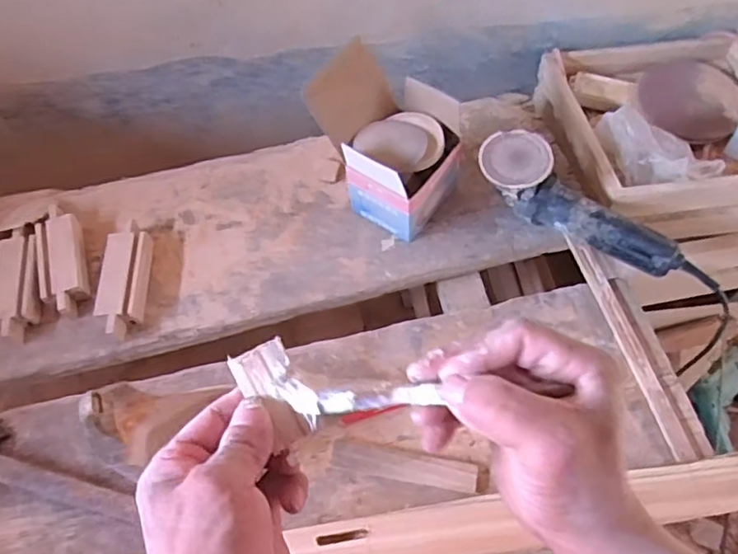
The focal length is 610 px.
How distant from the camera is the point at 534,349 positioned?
306 mm

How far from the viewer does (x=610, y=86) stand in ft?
3.429

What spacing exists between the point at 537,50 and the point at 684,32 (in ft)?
0.822

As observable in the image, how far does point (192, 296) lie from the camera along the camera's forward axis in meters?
0.865

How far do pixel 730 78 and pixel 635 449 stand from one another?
68.4cm

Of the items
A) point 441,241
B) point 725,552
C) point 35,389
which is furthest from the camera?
point 35,389

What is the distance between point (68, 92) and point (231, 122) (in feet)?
1.002

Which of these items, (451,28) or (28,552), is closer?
(28,552)

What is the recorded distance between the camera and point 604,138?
3.027 ft

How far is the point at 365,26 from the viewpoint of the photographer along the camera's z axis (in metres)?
1.029

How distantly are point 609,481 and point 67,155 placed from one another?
129.7 centimetres

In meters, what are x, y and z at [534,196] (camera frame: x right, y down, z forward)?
(0.227, -0.110, 0.839)

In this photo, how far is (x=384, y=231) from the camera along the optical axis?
2.925 ft

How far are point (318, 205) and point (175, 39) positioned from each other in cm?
38.0

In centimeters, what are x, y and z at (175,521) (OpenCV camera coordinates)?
(-8.7, 11.0, 27.5)

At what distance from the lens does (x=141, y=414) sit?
69.8 centimetres

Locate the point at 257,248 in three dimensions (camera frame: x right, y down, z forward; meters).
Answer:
(-0.165, -0.042, 0.903)

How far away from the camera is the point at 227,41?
1.009 meters

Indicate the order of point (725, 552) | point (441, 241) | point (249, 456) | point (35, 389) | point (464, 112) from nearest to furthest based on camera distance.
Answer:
point (249, 456)
point (441, 241)
point (464, 112)
point (725, 552)
point (35, 389)

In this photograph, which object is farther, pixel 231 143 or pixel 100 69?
pixel 231 143

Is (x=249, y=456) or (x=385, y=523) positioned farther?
(x=385, y=523)

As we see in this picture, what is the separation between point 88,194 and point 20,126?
15.02 inches

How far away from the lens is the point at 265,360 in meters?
0.344
